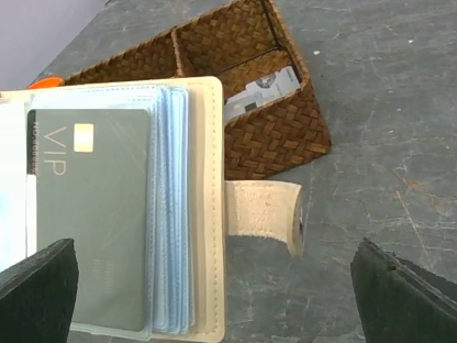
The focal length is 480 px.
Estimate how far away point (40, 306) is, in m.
0.116
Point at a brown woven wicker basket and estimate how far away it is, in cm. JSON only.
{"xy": [233, 44], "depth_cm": 54.4}
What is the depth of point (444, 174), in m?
0.371
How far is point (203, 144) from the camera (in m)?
0.180
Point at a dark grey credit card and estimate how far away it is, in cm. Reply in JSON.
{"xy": [87, 143], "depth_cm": 18.5}
